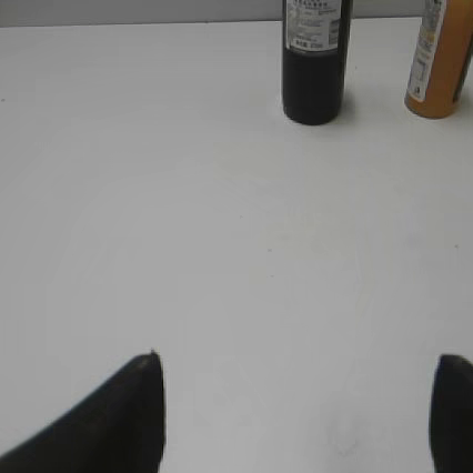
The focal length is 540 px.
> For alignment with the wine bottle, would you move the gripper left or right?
right
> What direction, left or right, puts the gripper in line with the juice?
right
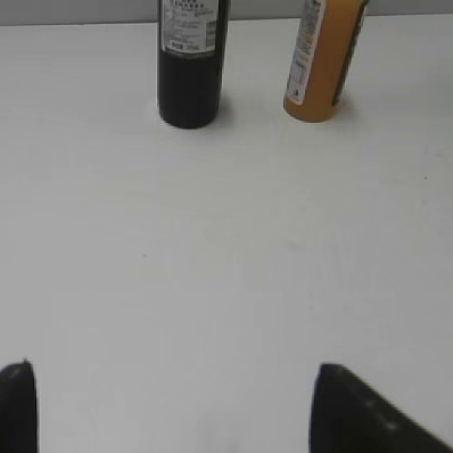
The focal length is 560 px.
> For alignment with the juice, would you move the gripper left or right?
right
